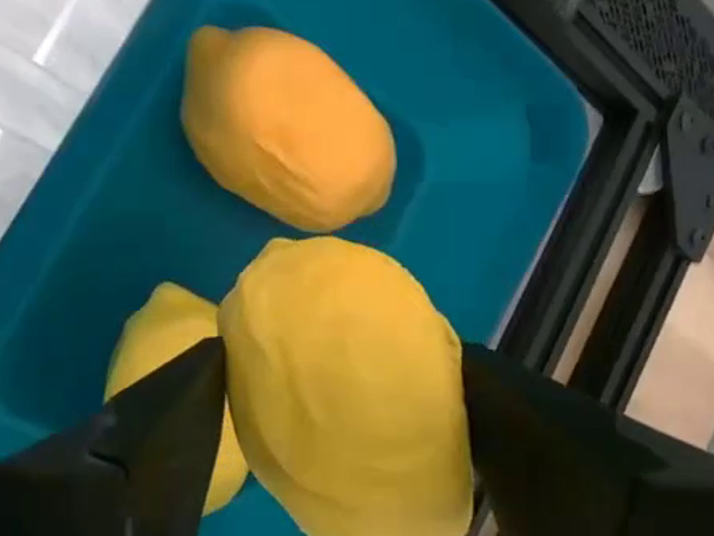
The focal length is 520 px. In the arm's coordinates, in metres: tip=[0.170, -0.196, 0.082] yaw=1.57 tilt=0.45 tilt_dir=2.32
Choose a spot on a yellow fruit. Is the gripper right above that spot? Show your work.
Yellow fruit: pixel (341, 385)
Where the gripper would land: (346, 358)
Offset right in the picture ≈ -0.010 m
Offset up in the picture ≈ 0.000 m
Picture right, in the arm's axes = (cos(yaw), sin(yaw)) = (cos(1.57), sin(1.57)) = (0.001, 1.000)
Picture up, in the arm's axes = (-sin(yaw), cos(yaw)) = (-1.000, 0.001)
Move = offset right × picture right + offset up × picture up = -0.010 × (0.001, 1.000) + 0.000 × (-1.000, 0.001) = (0.000, -0.010) m
Goal = tip + move = (0.170, -0.196) + (0.000, -0.010) = (0.170, -0.206) m
Length of the move = √(0.000² + (-0.010)²) = 0.010 m
Lined up (within 0.02 m)? 0.010 < 0.02, so yes
